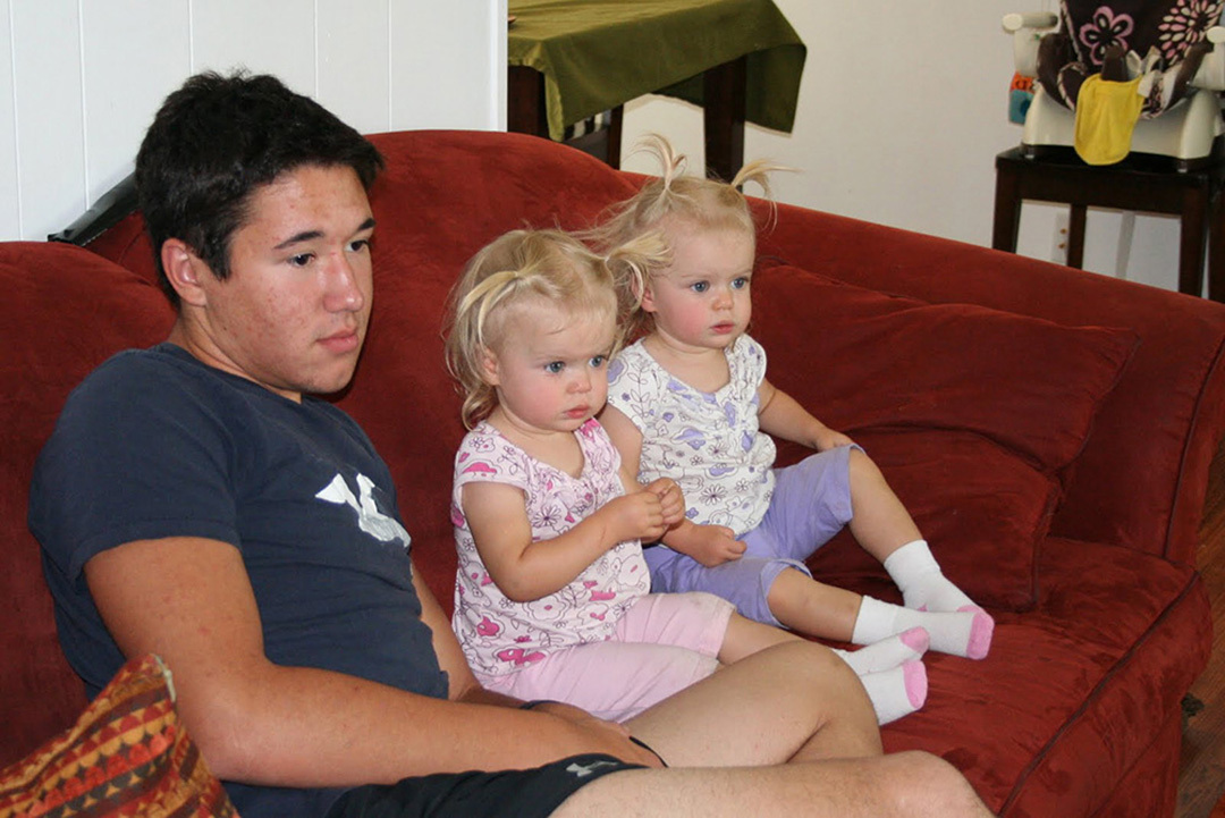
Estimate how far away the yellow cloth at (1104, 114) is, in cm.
385.5
